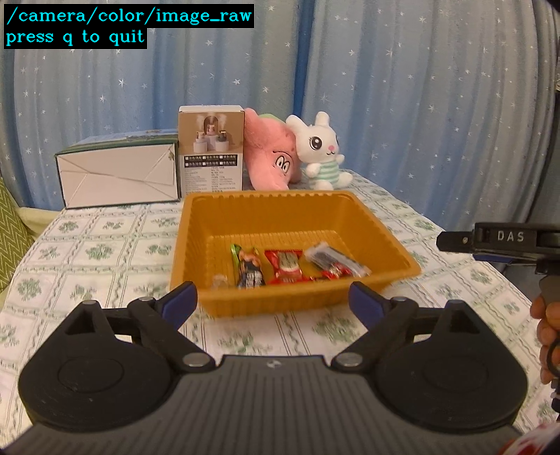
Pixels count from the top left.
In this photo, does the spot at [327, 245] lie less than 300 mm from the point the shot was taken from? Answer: No
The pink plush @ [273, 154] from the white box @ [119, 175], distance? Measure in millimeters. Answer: 330 mm
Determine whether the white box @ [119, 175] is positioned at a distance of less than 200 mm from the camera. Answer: No
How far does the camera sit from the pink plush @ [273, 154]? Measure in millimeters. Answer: 557 mm
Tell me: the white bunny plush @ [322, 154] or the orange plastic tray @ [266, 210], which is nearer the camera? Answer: The orange plastic tray
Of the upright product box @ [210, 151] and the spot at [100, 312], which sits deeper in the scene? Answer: The upright product box @ [210, 151]
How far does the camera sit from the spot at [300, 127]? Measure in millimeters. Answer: 544 mm
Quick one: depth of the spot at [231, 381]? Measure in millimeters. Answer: 52 mm
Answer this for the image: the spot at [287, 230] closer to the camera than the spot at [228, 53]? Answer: Yes
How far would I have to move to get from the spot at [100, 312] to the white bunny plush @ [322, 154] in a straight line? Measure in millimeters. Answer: 533 mm
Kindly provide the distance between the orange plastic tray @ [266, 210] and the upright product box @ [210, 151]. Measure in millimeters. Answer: 197 mm
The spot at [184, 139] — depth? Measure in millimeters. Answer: 482 mm
